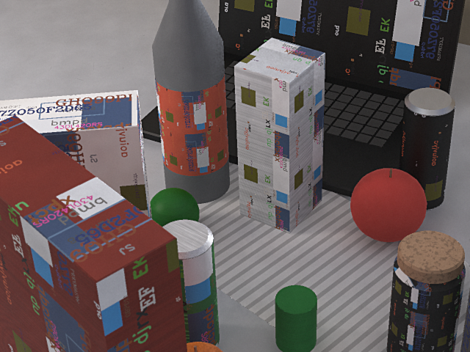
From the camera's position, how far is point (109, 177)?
89.2 centimetres

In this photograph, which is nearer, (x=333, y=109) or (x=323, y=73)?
(x=323, y=73)

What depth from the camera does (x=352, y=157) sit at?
113.8cm

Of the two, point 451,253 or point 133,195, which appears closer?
point 451,253

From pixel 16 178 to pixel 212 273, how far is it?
0.243 metres

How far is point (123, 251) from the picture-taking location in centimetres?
60.0

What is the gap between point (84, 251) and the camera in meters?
0.602

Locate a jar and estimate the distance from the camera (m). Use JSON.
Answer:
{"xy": [426, 293], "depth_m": 0.807}

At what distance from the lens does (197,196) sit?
108.7cm

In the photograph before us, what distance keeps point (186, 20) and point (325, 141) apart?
10.87 inches

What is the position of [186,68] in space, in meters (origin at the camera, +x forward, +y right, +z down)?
(0.989, -0.051, -0.112)

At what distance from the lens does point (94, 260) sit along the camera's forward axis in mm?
594

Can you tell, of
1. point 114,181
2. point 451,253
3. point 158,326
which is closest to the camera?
point 158,326

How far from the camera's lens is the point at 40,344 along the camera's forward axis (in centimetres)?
72.2

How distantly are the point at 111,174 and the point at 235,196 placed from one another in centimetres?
24.4

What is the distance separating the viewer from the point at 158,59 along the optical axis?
3.279ft

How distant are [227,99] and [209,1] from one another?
319 mm

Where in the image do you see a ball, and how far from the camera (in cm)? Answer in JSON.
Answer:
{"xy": [173, 206], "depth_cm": 100.8}

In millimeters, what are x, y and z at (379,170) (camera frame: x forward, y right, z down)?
(1015, 154, -6)
